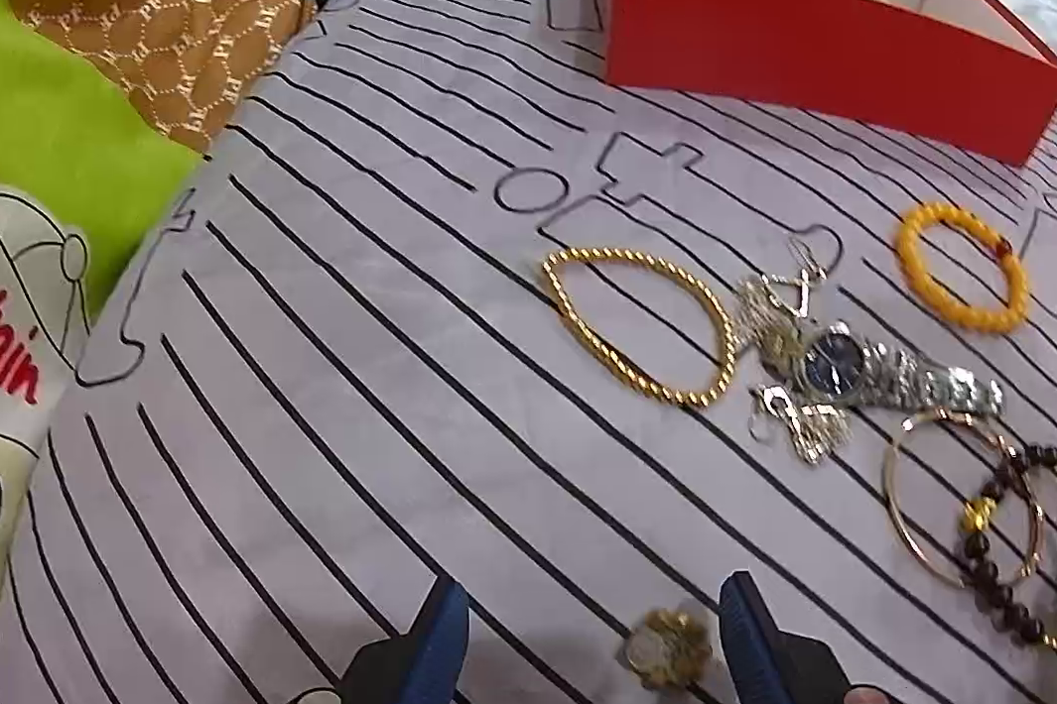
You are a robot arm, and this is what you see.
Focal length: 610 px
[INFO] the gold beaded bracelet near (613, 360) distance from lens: 167 mm
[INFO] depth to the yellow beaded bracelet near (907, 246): 196 mm
